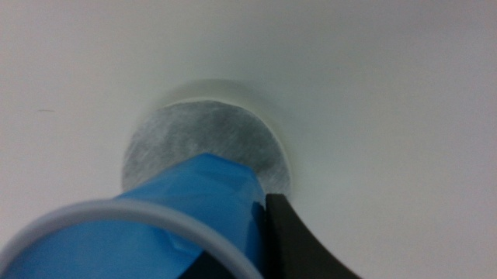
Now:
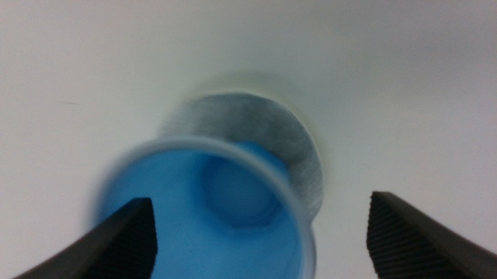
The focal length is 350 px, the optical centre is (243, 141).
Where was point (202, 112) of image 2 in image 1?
[173, 119]
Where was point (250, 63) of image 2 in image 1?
[220, 71]
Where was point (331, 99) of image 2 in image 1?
[298, 107]
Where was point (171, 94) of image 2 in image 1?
[143, 101]
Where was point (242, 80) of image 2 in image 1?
[212, 88]
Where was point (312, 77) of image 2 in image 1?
[280, 85]
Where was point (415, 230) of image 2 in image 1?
on the gripper
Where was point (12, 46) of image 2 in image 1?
out of view
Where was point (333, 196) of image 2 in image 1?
[301, 200]
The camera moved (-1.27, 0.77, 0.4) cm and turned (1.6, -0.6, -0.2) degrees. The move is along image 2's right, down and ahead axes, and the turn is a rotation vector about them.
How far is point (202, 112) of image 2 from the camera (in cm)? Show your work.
Match in image 1: (173, 119)
Lens distortion: small
Corrected for the turn = (173, 119) rotated by (-1.6, 0.6, 0.2) degrees = (177, 129)
Disparity in x = 177 − 202 = -25 px
Pixels from centre = 177 − 243 = -66 px
Depth = (focal length × move right − pixels from centre × move ahead) ÷ disparity = (350 × (-1.27) − (-66) × 0.4) ÷ (-25) = (-444.5 − (-26.4)) ÷ (-25) = -418.1 ÷ (-25) = 16.7 cm
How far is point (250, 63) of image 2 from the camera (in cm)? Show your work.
Match in image 1: (220, 71)
Lens distortion: small
Corrected for the turn = (220, 71) rotated by (-1.6, 0.6, 0.2) degrees = (224, 81)
Disparity in x = 224 − 250 = -26 px
Pixels from centre = 224 − 243 = -19 px
Depth = (focal length × move right − pixels from centre × move ahead) ÷ disparity = (350 × (-1.27) − (-19) × 0.4) ÷ (-26) = (-444.5 − (-7.6)) ÷ (-26) = -436.9 ÷ (-26) = 16.8 cm
